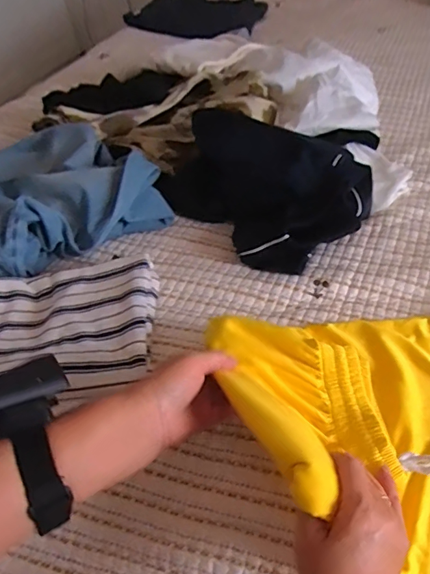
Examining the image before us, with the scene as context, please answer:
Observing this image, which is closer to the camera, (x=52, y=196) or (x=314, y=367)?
(x=314, y=367)

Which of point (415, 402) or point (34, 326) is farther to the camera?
point (34, 326)

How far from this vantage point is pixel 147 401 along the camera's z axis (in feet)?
1.183

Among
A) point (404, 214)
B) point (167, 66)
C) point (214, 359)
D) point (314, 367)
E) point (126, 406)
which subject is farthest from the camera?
point (167, 66)

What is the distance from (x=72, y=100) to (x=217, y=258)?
0.481m

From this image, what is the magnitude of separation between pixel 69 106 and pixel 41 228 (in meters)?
0.321

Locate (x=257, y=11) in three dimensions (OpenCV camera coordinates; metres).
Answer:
(0.157, -0.855, 1.565)

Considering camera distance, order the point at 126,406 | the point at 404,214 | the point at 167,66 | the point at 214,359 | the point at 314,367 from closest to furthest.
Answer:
the point at 126,406, the point at 214,359, the point at 314,367, the point at 404,214, the point at 167,66

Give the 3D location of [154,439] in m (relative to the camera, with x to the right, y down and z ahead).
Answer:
(-0.046, 0.126, 0.362)

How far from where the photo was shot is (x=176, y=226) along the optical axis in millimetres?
749

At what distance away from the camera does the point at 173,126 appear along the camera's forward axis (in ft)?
2.852

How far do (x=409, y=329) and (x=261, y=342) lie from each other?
0.650 ft

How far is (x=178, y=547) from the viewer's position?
415 mm

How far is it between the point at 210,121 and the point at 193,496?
1.845 ft

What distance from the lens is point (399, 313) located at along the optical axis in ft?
1.825

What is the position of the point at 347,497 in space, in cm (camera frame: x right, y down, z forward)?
(9.2, 14.8, 28.4)

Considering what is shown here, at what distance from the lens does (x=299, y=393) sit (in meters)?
0.426

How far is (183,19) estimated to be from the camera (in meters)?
1.561

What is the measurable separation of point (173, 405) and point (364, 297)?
0.328 metres

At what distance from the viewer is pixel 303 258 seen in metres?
0.615

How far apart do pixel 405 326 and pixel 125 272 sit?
0.360 meters

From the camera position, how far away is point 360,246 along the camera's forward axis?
2.178ft
